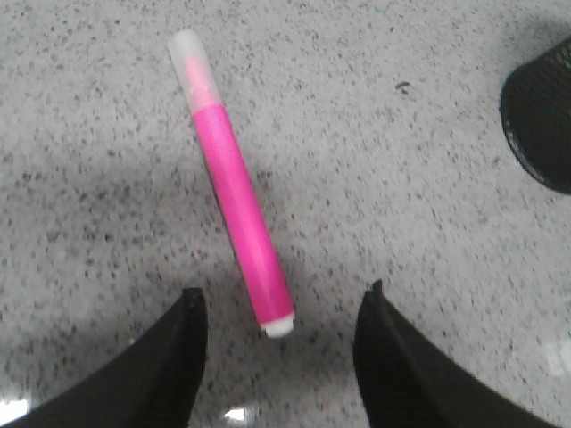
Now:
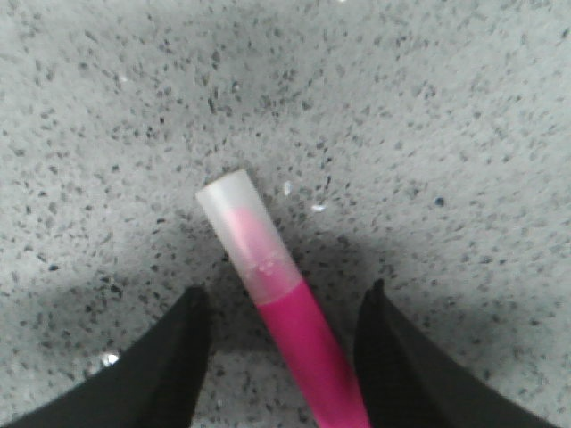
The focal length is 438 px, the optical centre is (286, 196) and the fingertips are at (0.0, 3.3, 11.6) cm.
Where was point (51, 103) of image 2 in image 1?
out of view
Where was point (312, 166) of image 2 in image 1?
[241, 55]
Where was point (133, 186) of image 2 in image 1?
[125, 34]
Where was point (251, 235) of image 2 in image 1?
[196, 69]
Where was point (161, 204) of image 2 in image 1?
[141, 49]
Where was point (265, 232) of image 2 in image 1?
[205, 69]
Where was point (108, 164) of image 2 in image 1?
[113, 18]
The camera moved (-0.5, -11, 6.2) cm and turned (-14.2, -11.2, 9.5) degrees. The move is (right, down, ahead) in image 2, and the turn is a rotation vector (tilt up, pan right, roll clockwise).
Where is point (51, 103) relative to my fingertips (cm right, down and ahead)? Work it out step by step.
Same point in image 1: out of view, so can't triangulate
Estimated depth ≈ 12.7 cm
Right of the camera = (x - centre x) · depth / focal length = (51 - 286) · 12.7 / 438 = -6.8 cm
Down from the camera = (y - centre y) · depth / focal length = (103 - 196) · 12.7 / 438 = -2.7 cm
Offset = (right, down, depth) - fingertips = (-6.8, -2.7, 12.7) - (0.0, 3.3, 11.6) = (-6.8, -6.0, 1.1) cm
Would closing now pinch that exact spot? no
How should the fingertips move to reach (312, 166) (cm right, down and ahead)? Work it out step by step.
Same point in image 1: (241, 55)
Lens distortion: small
Without the rotation = (241, 55) rotated by (14.2, 11.2, -9.5) degrees = (292, -73)
Parallax in y = -73 - 166 = -239 px
Pixels from centre = -73 - 196 = -269 px
Depth = (focal length · move down - pixels from centre · move ahead) / parallax = (438 · (-11) - (-269) · 6.2) / (-239) = (-4818 - (-1667.8)) / (-239) = -3150.2 / (-239) = 13.2 cm
Right of the camera = (x - centre x) · depth / focal length = (312 - 286) · 13.2 / 438 = 0.8 cm
Down from the camera = (y - centre y) · depth / focal length = (166 - 196) · 13.2 / 438 = -0.9 cm
Offset = (right, down, depth) - fingertips = (0.8, -0.9, 13.2) - (0.0, 3.3, 11.6) = (0.8, -4.2, 1.6) cm
Would closing now pinch that exact spot? no
